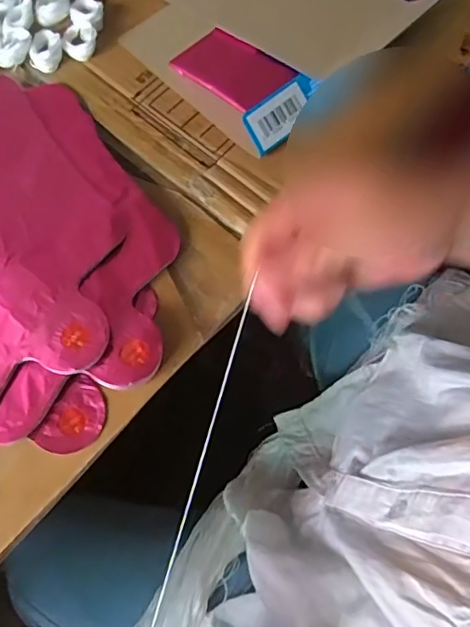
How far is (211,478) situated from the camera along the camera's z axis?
0.689 metres

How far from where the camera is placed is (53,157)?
0.334 m

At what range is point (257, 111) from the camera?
35.1cm

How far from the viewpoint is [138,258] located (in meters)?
0.316

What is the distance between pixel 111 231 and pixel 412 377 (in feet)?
0.873

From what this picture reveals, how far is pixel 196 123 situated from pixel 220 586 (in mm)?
362

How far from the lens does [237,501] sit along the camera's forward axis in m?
0.480

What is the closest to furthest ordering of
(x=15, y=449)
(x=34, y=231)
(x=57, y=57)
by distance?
(x=15, y=449) → (x=34, y=231) → (x=57, y=57)

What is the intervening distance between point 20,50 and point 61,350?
232 millimetres

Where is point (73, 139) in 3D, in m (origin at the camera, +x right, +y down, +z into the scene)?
(-0.112, -0.119, 0.345)

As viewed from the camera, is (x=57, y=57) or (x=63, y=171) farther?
(x=57, y=57)

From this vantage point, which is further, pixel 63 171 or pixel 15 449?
pixel 63 171

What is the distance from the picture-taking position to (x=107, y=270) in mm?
308

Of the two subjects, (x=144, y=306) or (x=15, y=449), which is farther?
(x=144, y=306)

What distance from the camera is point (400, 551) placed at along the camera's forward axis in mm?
321

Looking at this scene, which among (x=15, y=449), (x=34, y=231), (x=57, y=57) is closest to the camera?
(x=15, y=449)

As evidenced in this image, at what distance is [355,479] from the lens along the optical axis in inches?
15.29

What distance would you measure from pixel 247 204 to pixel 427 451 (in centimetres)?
18.8

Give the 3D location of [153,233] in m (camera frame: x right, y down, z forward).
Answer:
(-0.053, -0.051, 0.326)

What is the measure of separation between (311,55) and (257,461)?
376 millimetres

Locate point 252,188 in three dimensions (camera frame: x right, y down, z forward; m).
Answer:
(0.009, -0.084, 0.355)

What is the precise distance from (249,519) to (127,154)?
0.290 m

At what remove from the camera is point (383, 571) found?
0.307 meters
